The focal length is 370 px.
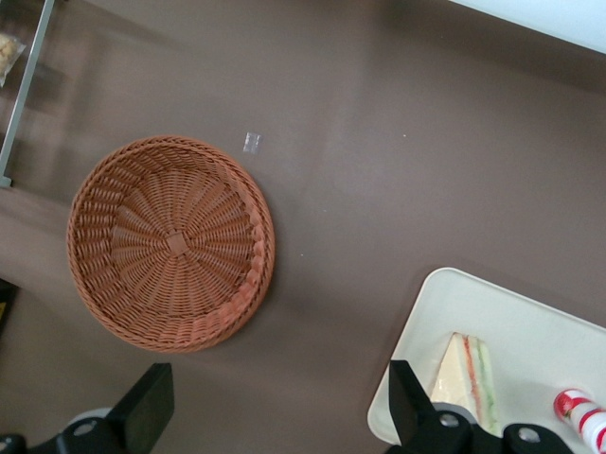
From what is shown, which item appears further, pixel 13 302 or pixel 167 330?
pixel 13 302

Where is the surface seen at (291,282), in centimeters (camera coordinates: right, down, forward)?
(-2.1, 7.2, 53.5)

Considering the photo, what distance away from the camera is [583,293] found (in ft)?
1.638

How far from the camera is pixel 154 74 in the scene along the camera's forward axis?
54.7cm

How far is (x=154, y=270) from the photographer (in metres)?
0.540

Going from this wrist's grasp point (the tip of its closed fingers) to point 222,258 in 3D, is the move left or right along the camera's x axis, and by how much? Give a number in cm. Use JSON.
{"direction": "left", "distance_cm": 10.8}

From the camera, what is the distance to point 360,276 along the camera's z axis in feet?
1.726

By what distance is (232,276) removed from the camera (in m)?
0.526

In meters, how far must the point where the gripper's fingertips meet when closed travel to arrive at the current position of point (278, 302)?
0.378

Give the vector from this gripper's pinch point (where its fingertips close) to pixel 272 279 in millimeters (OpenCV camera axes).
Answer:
(-37, 16, 373)

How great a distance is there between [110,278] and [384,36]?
20.82 inches

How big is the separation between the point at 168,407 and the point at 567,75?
608mm

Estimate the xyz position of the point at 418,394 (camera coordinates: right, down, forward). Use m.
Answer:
(0.037, 0.053, 0.119)

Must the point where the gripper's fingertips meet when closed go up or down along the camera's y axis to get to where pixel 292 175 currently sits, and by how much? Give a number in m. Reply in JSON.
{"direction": "up", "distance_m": 0.135}

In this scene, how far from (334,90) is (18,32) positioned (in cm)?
49.2

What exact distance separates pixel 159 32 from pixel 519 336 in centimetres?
67.9

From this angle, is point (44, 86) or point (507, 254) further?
point (44, 86)

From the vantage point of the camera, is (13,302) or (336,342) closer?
(336,342)

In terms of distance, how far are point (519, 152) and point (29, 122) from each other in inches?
28.67

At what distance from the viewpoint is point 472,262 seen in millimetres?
512

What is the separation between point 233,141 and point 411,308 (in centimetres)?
35.3

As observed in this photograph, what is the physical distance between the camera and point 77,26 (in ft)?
1.822

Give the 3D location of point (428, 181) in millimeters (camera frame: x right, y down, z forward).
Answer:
(172, -72, 514)

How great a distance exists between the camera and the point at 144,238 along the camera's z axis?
1.762 feet

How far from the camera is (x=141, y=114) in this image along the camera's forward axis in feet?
1.804
